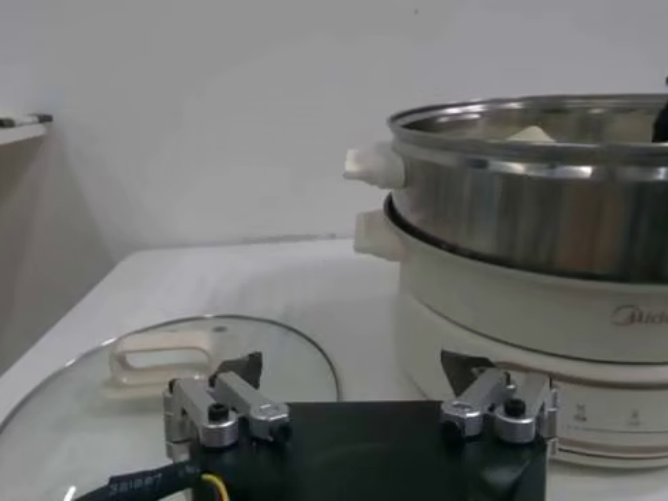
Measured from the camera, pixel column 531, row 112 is 45.3 cm away.
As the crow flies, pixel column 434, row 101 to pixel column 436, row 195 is 42.4 cm.
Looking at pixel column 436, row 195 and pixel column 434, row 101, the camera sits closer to pixel column 436, row 195.
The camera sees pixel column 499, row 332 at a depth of 28.8 cm.
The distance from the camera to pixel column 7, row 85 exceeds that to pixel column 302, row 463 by 52.6 cm.
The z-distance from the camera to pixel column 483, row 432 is 15.5 cm.
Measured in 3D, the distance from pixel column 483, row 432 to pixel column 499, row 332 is 14.4 cm.
